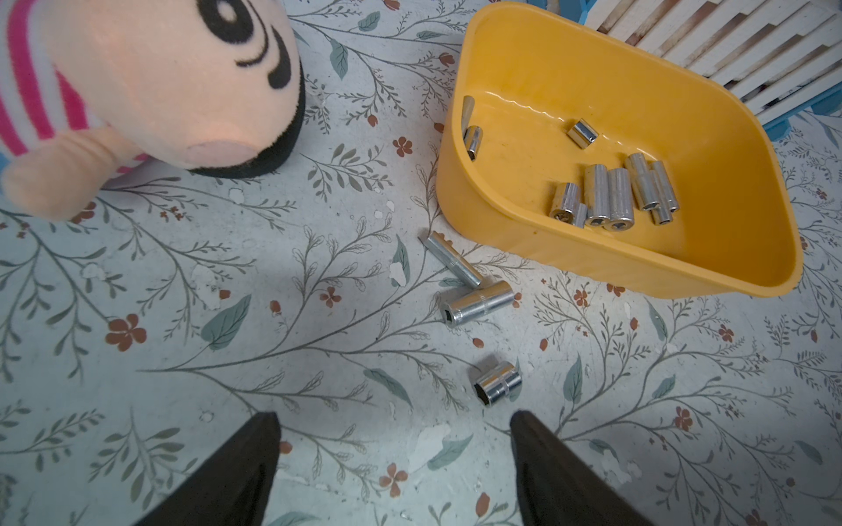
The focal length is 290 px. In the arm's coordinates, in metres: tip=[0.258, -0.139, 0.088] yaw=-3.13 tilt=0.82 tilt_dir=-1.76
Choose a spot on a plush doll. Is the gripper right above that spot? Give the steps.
Plush doll: at (185, 75)
Going straight down, the gripper lands at: (371, 401)
Error right in the image: about -0.087 m
Error up in the image: about 0.121 m
Image right, in the arm's axes = (cos(yaw), sin(yaw)) = (cos(-3.13), sin(-3.13)) = (-1.000, -0.012)
Image up, in the arm's axes = (-sin(yaw), cos(yaw)) = (0.012, -1.000)
Move = error right * image right + error up * image up = -0.087 * (-1.000, -0.012) + 0.121 * (0.012, -1.000) = (0.088, -0.120) m
Goal = tip + move = (0.258, -0.139) + (0.088, -0.120) = (0.346, -0.259) m
Distance to move = sqrt(0.088^2 + (-0.120)^2) = 0.149 m
Lined up (within 0.02 m)? 0.149 >= 0.02, so no
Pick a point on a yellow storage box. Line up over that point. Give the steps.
Yellow storage box: at (545, 73)
Going straight down, the gripper lands at: (371, 401)
Error right in the image: about 0.132 m
Error up in the image: about 0.229 m
Image right, in the arm's axes = (cos(yaw), sin(yaw)) = (cos(-3.13), sin(-3.13)) = (-1.000, -0.012)
Image up, in the arm's axes = (-sin(yaw), cos(yaw)) = (0.012, -1.000)
Move = error right * image right + error up * image up = 0.132 * (-1.000, -0.012) + 0.229 * (0.012, -1.000) = (-0.129, -0.231) m
Goal = tip + move = (0.258, -0.139) + (-0.129, -0.231) = (0.129, -0.370) m
Distance to move = sqrt((-0.129)^2 + (-0.231)^2) = 0.265 m
Lined up already (within 0.02 m)? 0.265 >= 0.02, so no
